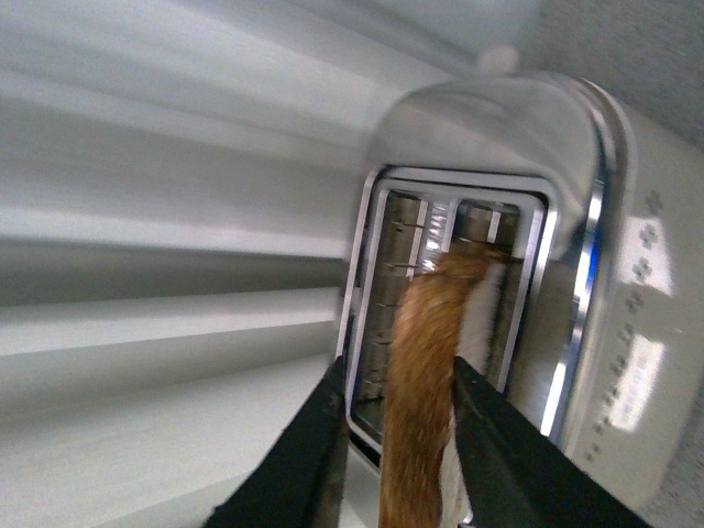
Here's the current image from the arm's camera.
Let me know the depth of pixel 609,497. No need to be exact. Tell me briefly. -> The camera is separated from pixel 609,497 by 6cm.
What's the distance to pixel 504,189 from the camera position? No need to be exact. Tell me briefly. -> Pixel 504,189 lies at roughly 18cm from the camera.
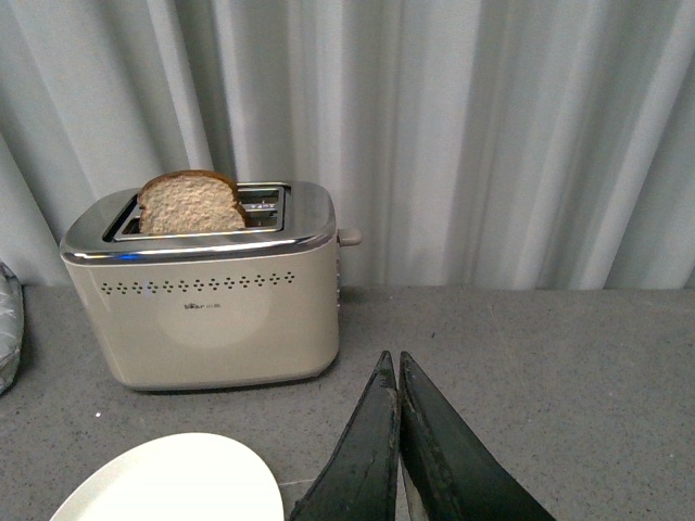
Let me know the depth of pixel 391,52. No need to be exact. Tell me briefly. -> The camera is separated from pixel 391,52 by 52cm.
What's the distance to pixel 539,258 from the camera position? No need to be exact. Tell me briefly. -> Pixel 539,258 lies at roughly 62cm from the camera.
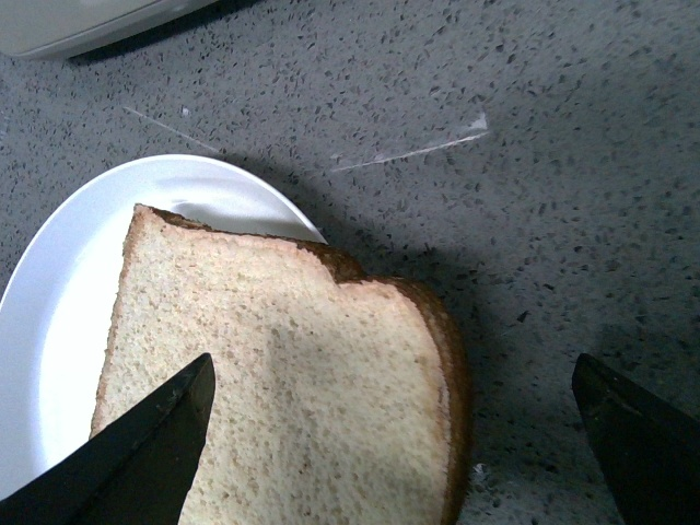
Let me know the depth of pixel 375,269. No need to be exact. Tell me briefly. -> The camera is separated from pixel 375,269 by 14cm.
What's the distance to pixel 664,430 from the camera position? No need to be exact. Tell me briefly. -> Pixel 664,430 lies at roughly 7cm from the camera.
